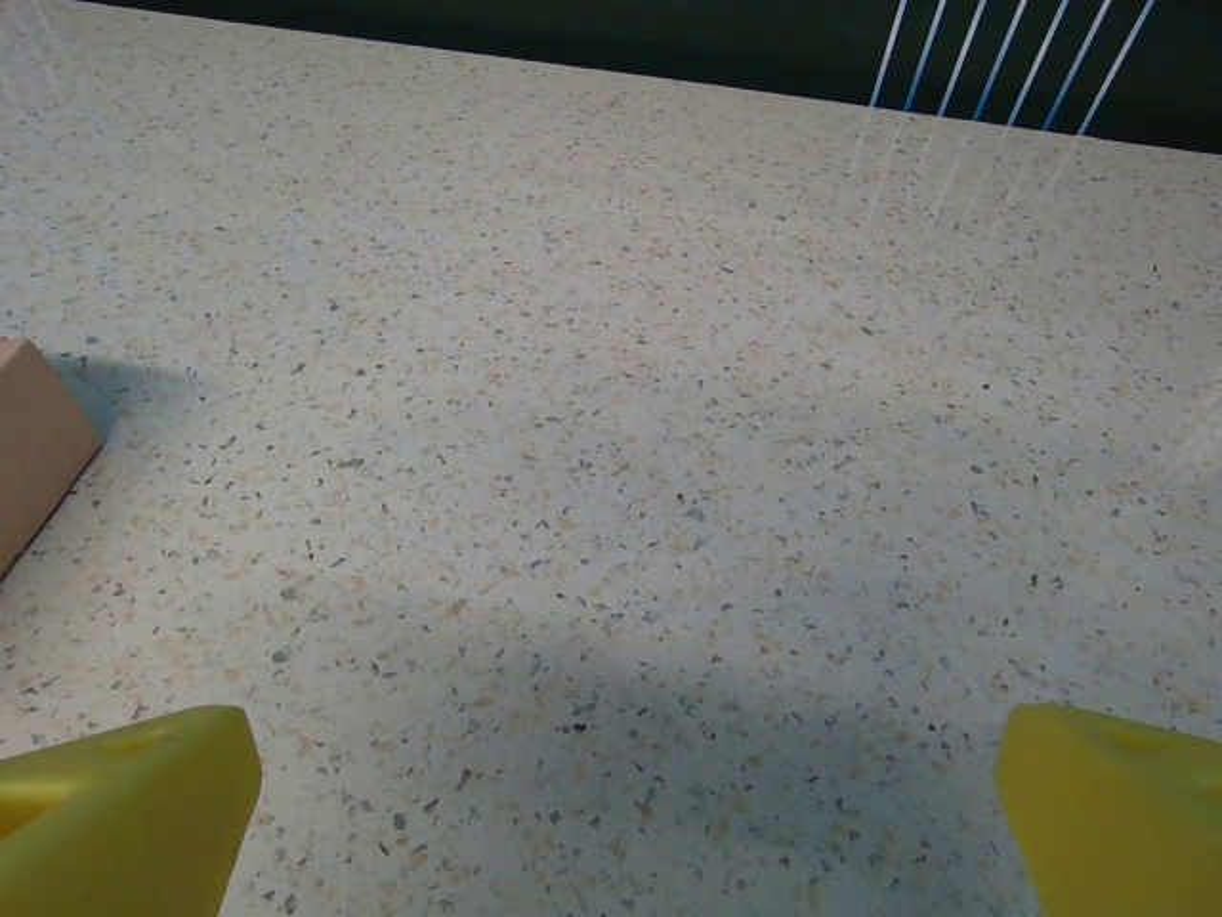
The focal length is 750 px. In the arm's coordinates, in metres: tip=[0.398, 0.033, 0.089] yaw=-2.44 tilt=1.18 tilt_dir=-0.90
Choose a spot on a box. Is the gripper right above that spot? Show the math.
Box: pixel (48, 438)
Where the gripper would land: (599, 889)
Error right in the image ≈ -0.149 m
Error up in the image ≈ 0.101 m
Image right, in the arm's axes = (cos(yaw), sin(yaw)) = (cos(-2.44), sin(-2.44)) = (-0.764, -0.645)
Image up, in the arm's axes = (-sin(yaw), cos(yaw)) = (0.645, -0.764)
Move = error right * image right + error up * image up = -0.149 * (-0.764, -0.645) + 0.101 * (0.645, -0.764) = (0.179, 0.019) m
New position = tip + move = (0.398, 0.033) + (0.179, 0.019) = (0.577, 0.052) m
Length of the move = sqrt(0.179^2 + 0.019^2) = 0.180 m
Lined up (within 0.02 m)? 0.180 >= 0.02, so no
